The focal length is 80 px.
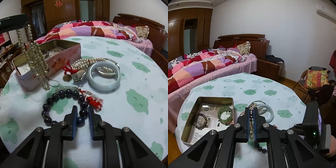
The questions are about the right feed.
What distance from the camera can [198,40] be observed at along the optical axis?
2.314 m

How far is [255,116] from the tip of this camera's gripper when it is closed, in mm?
37

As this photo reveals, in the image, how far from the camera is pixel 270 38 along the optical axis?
5.609 ft

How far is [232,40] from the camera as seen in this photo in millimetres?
2065

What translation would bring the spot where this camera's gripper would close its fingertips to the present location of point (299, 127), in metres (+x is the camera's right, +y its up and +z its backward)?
(0.143, -0.081, -0.046)

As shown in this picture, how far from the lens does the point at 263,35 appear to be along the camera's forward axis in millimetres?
1653

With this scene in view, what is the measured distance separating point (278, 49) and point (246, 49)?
0.760 meters

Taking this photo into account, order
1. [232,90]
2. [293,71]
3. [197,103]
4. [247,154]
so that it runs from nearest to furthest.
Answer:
[247,154], [197,103], [232,90], [293,71]

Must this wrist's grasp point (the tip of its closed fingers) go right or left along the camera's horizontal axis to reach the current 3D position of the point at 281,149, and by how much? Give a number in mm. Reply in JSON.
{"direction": "right", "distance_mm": 26}

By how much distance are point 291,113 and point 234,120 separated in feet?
0.743

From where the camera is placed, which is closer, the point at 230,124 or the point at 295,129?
the point at 295,129

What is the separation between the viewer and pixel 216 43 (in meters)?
2.419

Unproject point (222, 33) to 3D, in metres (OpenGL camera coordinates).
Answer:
(-1.067, 1.890, -2.359)

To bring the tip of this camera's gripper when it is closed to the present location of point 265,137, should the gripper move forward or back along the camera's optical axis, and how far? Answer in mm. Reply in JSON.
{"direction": "back", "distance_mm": 65}

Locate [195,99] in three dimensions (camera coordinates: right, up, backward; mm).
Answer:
(-266, -67, -300)

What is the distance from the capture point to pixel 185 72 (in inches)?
25.53

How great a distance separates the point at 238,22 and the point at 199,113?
104.90 inches

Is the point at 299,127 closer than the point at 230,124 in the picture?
Yes

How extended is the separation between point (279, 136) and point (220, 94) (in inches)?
13.92

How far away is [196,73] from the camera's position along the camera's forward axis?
75.4cm

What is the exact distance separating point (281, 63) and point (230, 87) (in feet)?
4.763

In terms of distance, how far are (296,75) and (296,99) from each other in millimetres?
1655

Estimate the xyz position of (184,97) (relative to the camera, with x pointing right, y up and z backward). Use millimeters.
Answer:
(-688, -126, -586)

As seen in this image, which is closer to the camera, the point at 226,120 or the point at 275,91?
the point at 226,120

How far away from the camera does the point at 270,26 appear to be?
157.1 cm

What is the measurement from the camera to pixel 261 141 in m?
0.064

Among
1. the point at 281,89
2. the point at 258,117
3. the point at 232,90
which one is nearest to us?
the point at 258,117
